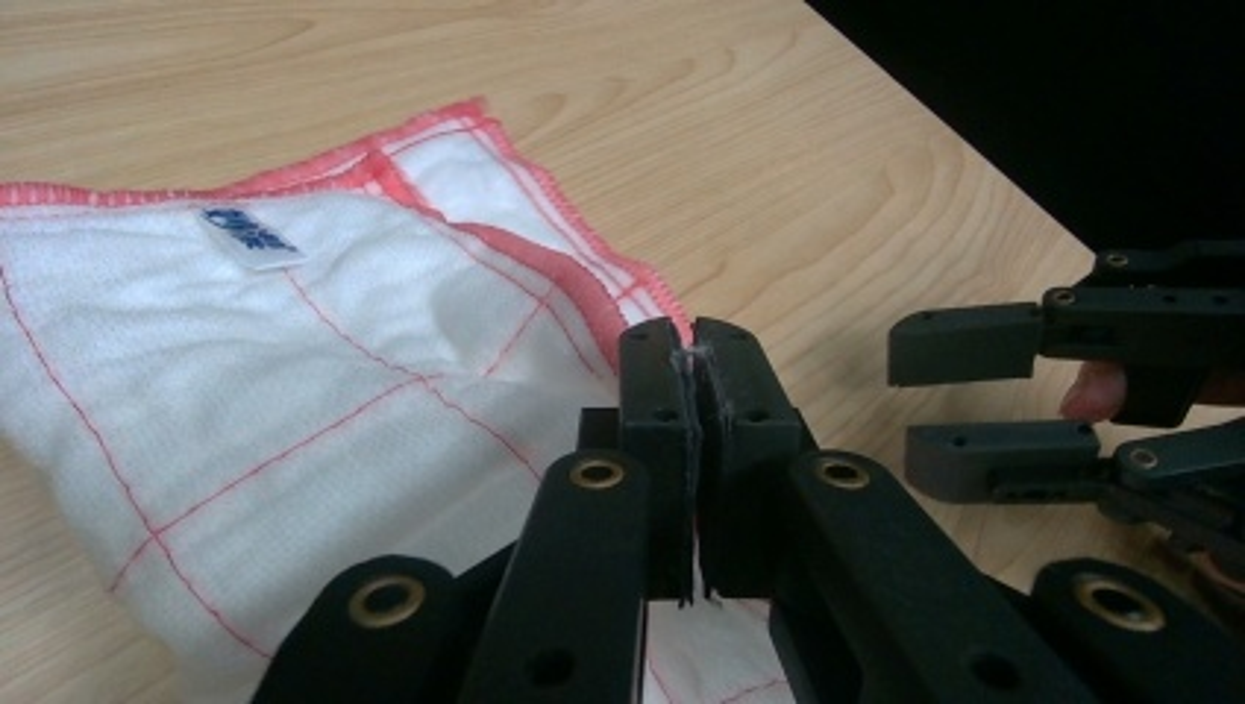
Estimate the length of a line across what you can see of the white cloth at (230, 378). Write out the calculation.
Actual span ≈ 15.4 cm
Edge pixels: (51, 485), (553, 186)
Apparent span = √((553 − 51)² + (485 − 186)²) = 584 px
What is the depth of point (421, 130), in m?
0.21
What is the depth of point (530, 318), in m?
0.18
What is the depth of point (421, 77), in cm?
22.9
